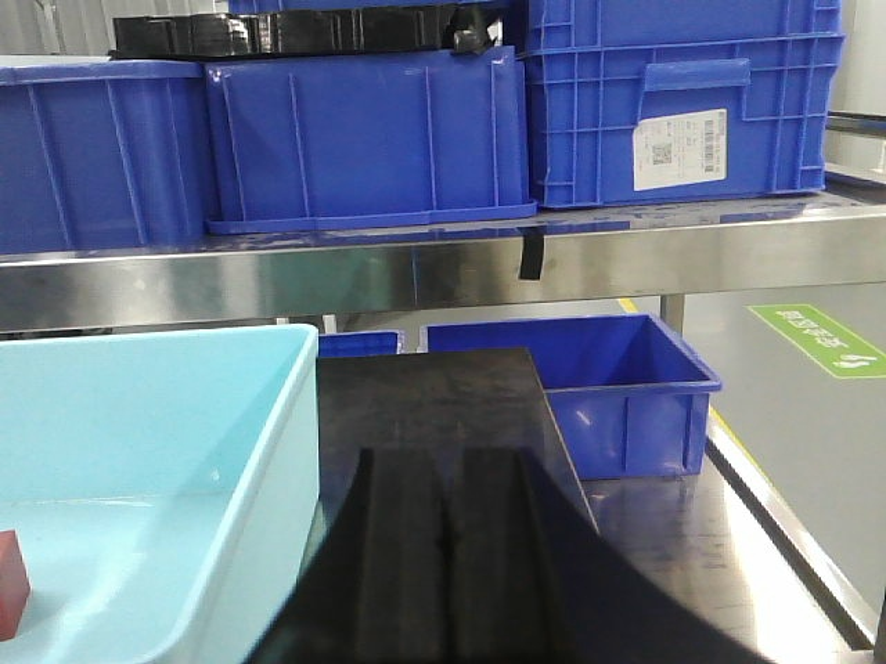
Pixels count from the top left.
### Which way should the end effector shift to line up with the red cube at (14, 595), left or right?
left

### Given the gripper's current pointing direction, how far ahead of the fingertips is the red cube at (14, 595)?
about 15.2 cm

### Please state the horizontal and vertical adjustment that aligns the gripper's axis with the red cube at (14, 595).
left: 19.7 cm / down: 16.7 cm

